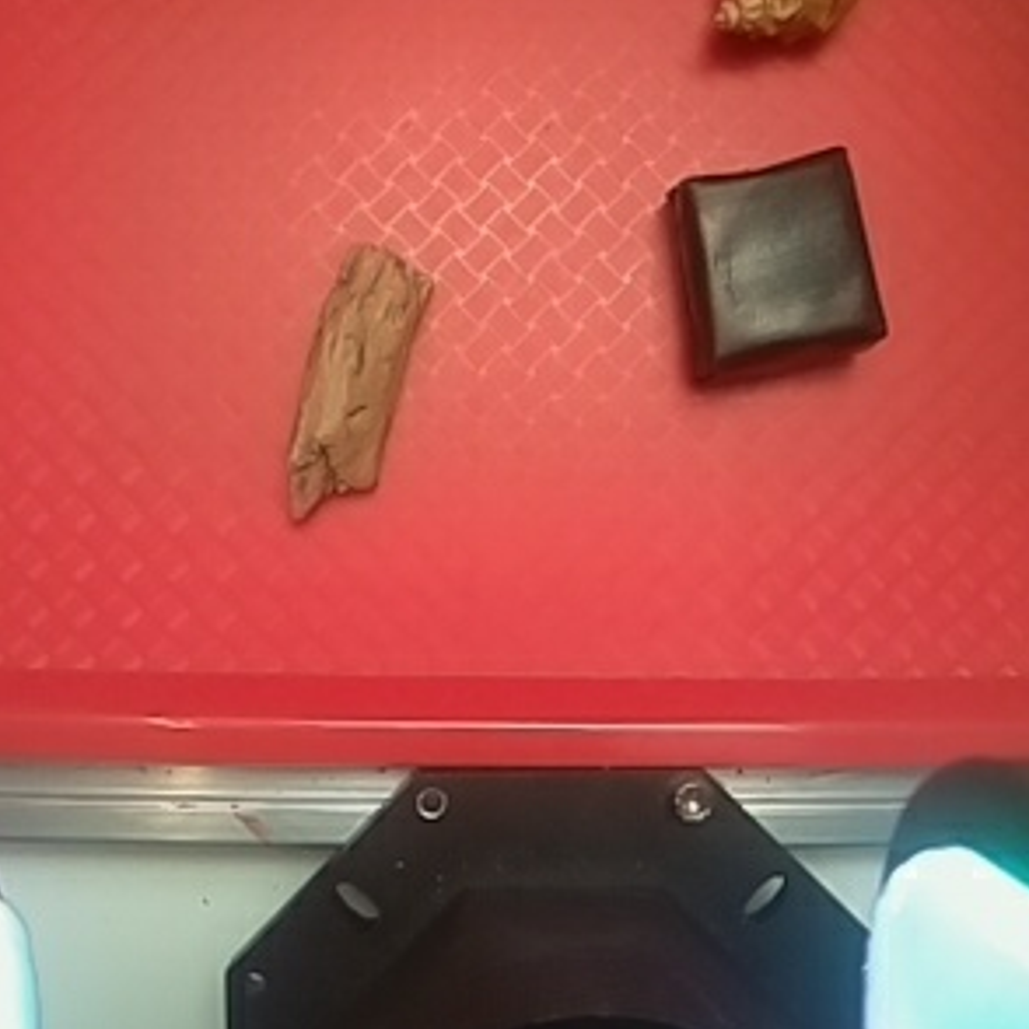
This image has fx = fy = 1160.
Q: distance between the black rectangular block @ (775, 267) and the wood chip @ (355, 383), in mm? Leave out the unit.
95
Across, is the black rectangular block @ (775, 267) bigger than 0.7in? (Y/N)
Y.
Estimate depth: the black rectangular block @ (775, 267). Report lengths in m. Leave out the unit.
0.251
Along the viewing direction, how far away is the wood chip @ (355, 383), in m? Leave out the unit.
0.258
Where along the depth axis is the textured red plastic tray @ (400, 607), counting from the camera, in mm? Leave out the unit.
268
